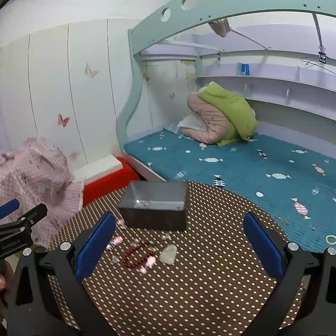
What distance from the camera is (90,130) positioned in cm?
136.2

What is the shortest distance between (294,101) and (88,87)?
1.877 metres

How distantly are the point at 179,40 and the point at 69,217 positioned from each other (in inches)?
83.81

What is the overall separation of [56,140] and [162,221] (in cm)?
138.5

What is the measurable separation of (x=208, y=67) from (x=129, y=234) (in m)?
2.003

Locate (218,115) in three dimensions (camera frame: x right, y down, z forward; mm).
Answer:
(423, -443, 1247)

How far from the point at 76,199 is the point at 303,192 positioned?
157.2cm

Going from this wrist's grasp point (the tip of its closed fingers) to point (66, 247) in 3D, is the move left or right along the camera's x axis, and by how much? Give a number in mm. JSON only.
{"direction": "left", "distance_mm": 64}

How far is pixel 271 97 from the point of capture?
1.188 metres

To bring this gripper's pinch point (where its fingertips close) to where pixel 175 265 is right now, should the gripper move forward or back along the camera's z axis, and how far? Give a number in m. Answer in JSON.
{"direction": "forward", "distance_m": 0.126}

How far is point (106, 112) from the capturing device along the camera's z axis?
1392 millimetres

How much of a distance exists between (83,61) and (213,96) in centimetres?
124.7

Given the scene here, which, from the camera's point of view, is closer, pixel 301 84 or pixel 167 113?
pixel 301 84

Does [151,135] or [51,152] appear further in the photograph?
[151,135]

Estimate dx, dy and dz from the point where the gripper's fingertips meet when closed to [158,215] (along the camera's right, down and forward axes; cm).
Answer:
(-2.9, 5.6, 17.8)

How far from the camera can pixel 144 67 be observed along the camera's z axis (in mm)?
1414

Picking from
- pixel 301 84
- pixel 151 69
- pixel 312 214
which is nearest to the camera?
pixel 312 214

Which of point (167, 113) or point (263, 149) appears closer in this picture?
point (263, 149)

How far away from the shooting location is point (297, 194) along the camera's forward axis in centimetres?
66.2

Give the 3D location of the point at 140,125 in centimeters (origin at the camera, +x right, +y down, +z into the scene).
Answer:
(-29.8, -45.4, 165.4)

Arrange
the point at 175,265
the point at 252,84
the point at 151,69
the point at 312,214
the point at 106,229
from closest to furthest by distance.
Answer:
the point at 106,229
the point at 175,265
the point at 312,214
the point at 252,84
the point at 151,69

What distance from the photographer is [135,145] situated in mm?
1542

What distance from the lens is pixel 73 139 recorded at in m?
1.291

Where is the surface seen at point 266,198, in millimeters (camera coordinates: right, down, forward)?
(516, 159, 711)

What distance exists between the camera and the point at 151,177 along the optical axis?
121.2cm

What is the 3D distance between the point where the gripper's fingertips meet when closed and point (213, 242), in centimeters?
20.8

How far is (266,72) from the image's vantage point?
111.6 centimetres
